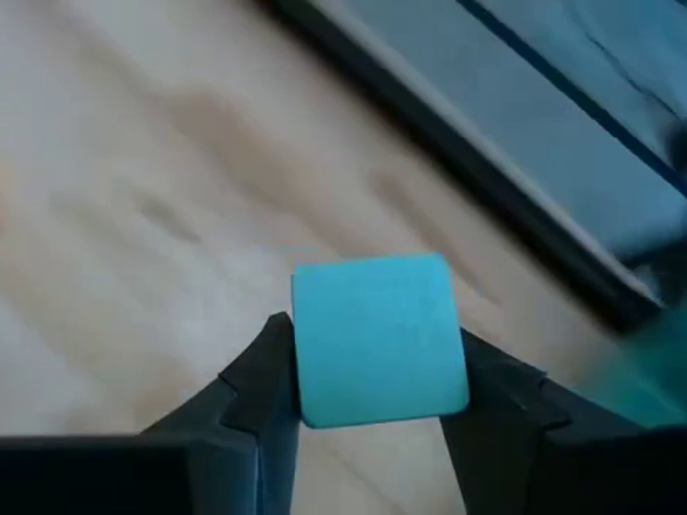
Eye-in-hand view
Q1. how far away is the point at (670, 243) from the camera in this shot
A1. Approximately 13.2 inches

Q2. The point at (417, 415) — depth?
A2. Approximately 3.1 inches

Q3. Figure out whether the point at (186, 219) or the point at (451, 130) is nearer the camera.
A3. The point at (186, 219)

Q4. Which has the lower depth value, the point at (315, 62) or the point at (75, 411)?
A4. The point at (75, 411)

